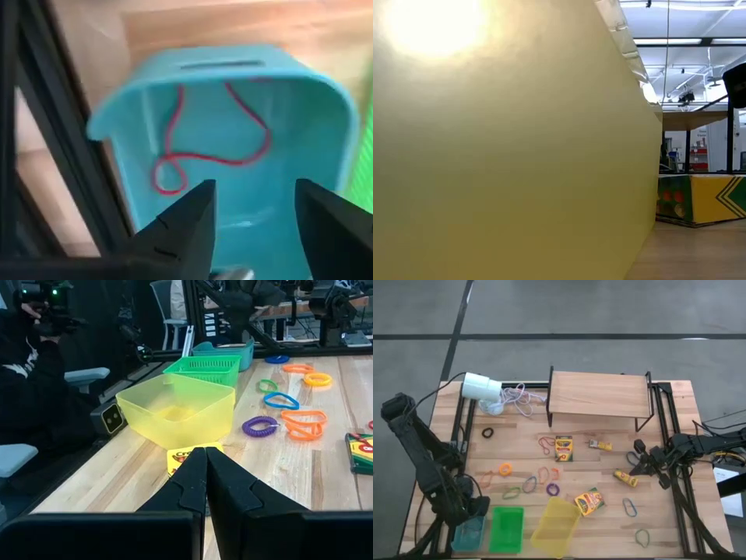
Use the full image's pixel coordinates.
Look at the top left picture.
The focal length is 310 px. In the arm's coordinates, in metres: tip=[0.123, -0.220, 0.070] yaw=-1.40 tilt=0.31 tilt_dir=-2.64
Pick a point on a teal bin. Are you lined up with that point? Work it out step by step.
Teal bin: pixel (136, 117)
Where the gripper would land: (233, 85)
Offset right in the image: about -0.053 m
Offset up in the image: about -0.008 m
Image right, in the arm's axes = (cos(yaw), sin(yaw)) = (cos(-1.40), sin(-1.40)) = (0.170, -0.985)
Image up, in the arm's axes = (-sin(yaw), cos(yaw)) = (0.985, 0.170)
Move = offset right * image right + offset up * image up = -0.053 * (0.170, -0.985) + (-0.008) * (0.985, 0.170) = (-0.017, 0.051) m
New position = tip + move = (0.123, -0.220) + (-0.017, 0.051) = (0.106, -0.169) m
Length of the move = sqrt((-0.017)^2 + 0.051^2) = 0.054 m
Lined up (within 0.02 m)? 0.054 >= 0.02, so no
